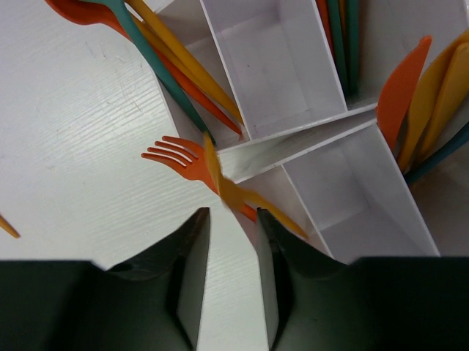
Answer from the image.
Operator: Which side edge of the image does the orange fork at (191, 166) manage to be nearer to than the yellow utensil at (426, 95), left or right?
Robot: left
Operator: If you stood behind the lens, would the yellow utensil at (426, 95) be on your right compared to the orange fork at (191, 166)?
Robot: yes
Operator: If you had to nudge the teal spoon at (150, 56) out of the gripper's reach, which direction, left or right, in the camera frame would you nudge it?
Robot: left
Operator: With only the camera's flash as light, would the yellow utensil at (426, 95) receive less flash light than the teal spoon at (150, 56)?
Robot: no
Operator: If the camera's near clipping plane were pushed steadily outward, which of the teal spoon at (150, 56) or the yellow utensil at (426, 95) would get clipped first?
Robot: the yellow utensil
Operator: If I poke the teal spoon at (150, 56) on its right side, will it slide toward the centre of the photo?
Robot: no
